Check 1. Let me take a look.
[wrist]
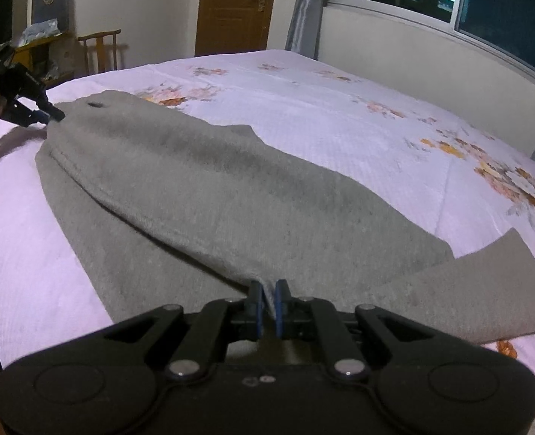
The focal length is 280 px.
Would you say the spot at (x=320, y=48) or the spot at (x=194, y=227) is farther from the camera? the spot at (x=320, y=48)
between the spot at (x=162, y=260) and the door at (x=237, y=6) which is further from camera the door at (x=237, y=6)
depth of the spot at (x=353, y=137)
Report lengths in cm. 45.6 cm
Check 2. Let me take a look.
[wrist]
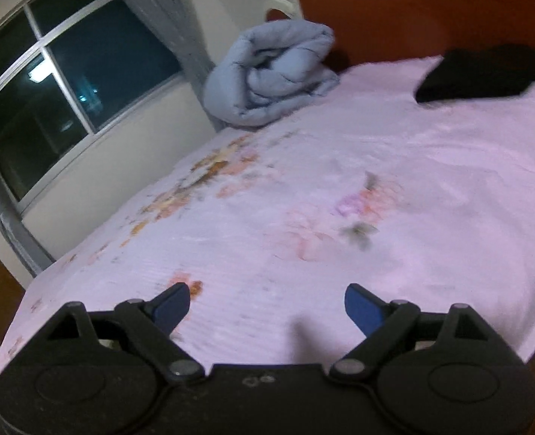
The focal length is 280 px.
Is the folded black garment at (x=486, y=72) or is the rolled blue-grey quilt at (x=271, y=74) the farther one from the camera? the rolled blue-grey quilt
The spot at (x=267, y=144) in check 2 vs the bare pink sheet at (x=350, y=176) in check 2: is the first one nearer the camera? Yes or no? no
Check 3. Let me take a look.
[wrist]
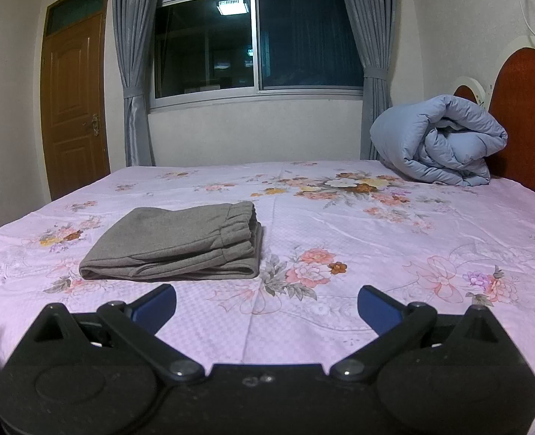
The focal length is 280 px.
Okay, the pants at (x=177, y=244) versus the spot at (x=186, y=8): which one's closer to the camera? the pants at (x=177, y=244)
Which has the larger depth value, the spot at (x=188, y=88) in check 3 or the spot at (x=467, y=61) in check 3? the spot at (x=188, y=88) in check 3
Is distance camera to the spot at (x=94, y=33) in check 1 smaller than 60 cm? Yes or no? no
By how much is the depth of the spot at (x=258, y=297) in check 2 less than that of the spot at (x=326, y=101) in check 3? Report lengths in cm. 153.1 cm
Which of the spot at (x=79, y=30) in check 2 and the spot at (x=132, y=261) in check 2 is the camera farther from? the spot at (x=79, y=30) in check 2
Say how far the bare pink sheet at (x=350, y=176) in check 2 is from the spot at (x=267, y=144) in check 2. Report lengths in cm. 39.3 cm
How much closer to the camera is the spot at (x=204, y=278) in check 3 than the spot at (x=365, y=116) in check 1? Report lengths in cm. 17.4 cm
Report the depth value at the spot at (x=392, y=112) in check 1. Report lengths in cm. 65.8 cm
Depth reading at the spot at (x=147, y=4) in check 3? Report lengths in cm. 150.6 cm
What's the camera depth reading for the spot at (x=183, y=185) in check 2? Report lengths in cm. 86.6 cm
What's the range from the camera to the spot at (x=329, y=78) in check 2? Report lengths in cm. 96.2 cm
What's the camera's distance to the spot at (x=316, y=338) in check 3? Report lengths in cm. 27.7 cm
